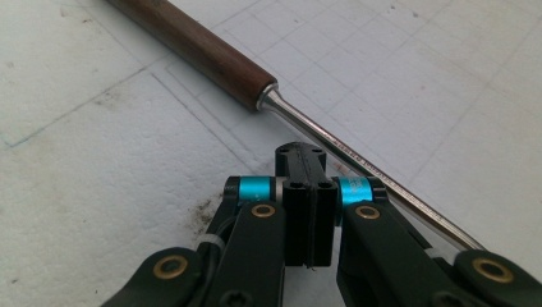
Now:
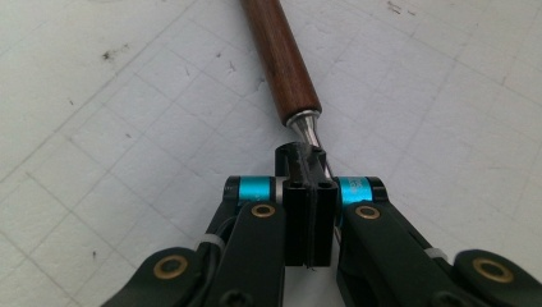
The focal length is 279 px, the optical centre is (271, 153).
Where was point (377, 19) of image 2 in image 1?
out of view
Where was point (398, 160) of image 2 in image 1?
[497, 70]
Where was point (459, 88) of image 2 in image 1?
out of view
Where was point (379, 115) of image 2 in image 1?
[481, 42]
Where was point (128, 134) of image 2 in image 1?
[296, 20]
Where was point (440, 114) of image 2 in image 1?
[529, 49]
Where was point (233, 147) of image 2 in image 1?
[373, 41]
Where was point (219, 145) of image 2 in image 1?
[363, 38]
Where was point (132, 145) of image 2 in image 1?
[299, 26]
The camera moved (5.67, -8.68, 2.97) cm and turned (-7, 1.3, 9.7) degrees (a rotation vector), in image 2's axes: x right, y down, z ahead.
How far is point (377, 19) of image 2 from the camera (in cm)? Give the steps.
Same point in image 1: out of view, so can't triangulate
Estimated depth: about 14.2 cm
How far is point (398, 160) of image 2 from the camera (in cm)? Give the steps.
Same point in image 1: (497, 70)
Lens distortion: small
Without the rotation = (497, 70) rotated by (7, -1.3, -9.7) degrees = (478, -5)
Parallax in y = -5 - 160 = -165 px
Pixels from centre = -5 - 153 = -158 px
Depth = (focal length * move down - pixels from centre * move ahead) / parallax = (279 * (-8.68) - (-158) * 2.97) / (-165) = (-2421.72 - (-469.26)) / (-165) = -1952.46 / (-165) = 11.8 cm
